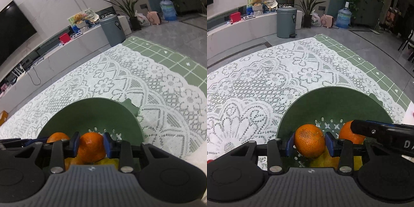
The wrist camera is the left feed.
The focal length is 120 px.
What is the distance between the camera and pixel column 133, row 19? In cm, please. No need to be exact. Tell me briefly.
Close to 147 centimeters.
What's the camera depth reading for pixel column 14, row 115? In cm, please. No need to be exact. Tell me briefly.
It's roughly 51 centimeters from the lens.
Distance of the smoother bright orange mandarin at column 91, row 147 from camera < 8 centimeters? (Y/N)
N
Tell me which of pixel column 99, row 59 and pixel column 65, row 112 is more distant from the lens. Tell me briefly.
Pixel column 99, row 59 is more distant.
